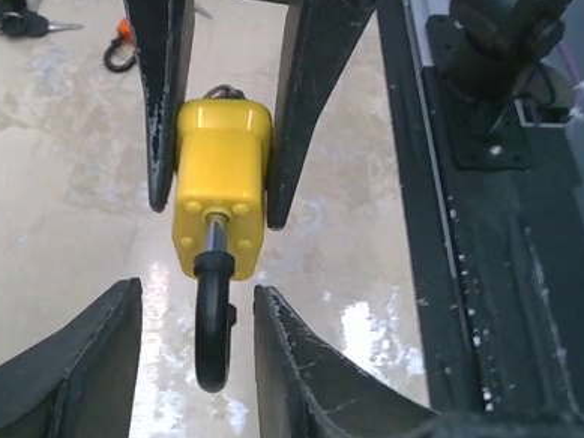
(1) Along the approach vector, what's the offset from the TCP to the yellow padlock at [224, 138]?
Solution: 4.2 centimetres
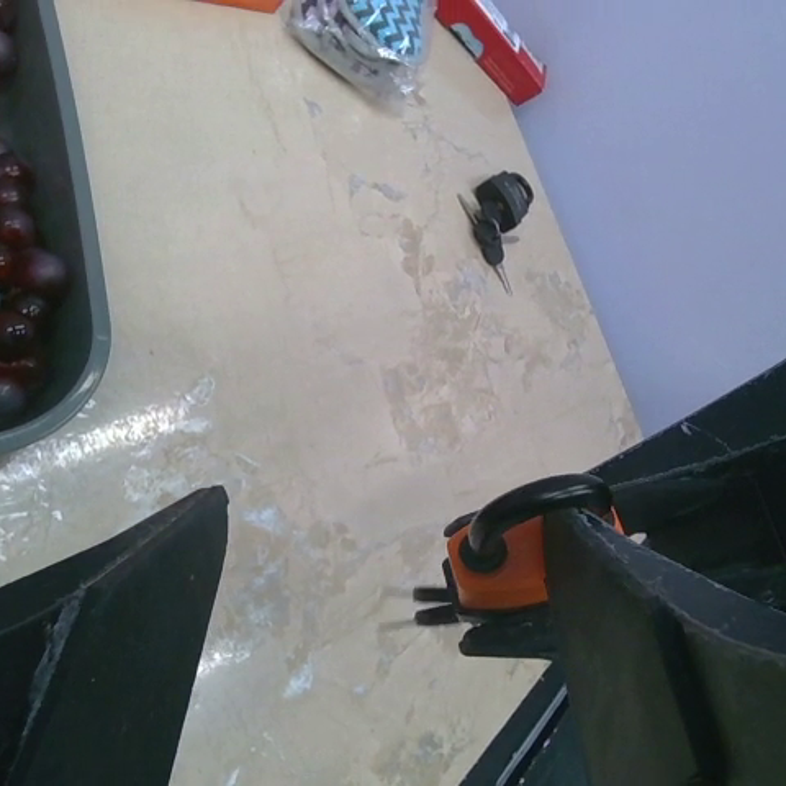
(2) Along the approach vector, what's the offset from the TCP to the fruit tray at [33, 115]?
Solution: 24.3 centimetres
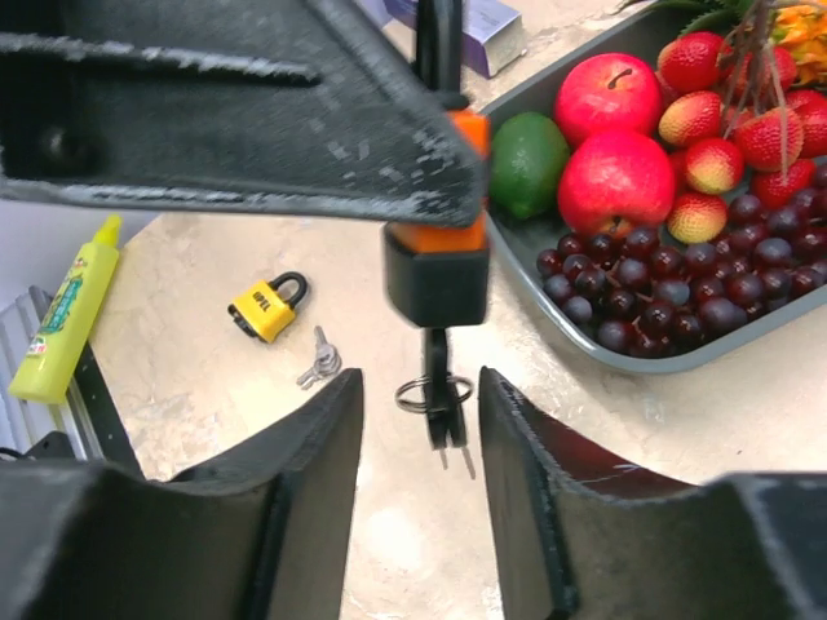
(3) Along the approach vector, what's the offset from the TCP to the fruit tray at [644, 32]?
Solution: 34.6 centimetres
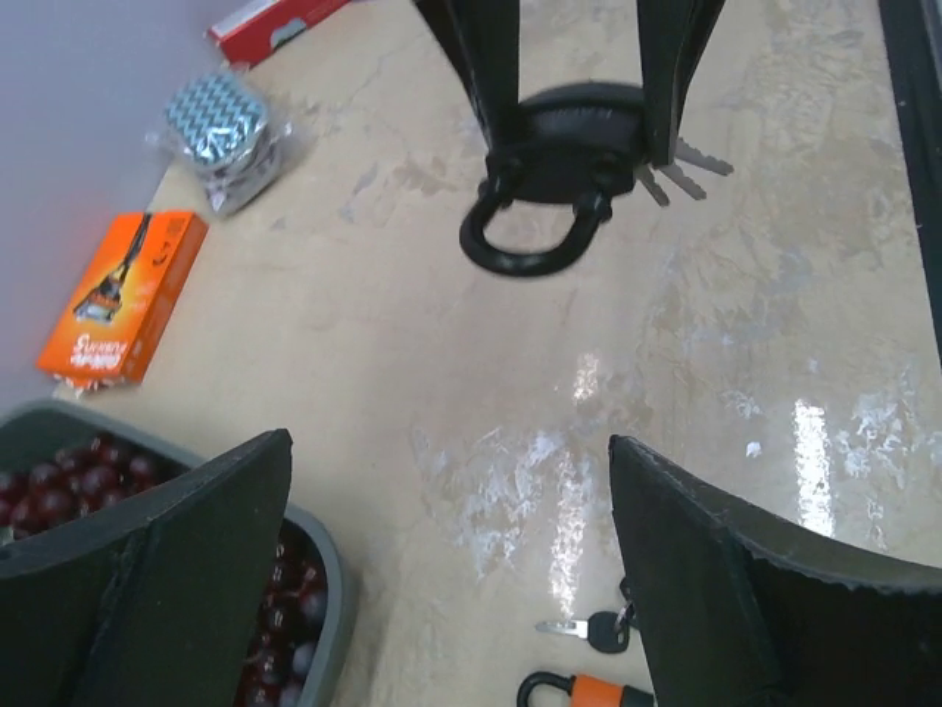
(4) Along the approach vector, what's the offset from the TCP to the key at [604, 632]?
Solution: 1.9 centimetres
